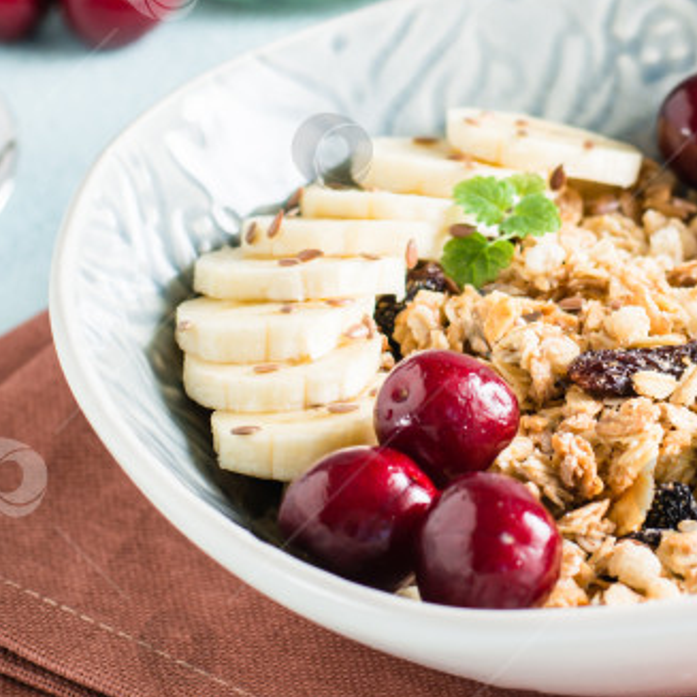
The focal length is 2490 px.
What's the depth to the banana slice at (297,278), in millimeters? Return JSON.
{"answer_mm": 383}

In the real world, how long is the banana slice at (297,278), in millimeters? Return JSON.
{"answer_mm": 32}

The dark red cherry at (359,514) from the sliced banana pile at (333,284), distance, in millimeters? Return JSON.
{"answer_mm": 54}

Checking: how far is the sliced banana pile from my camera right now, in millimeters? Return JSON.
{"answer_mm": 384}

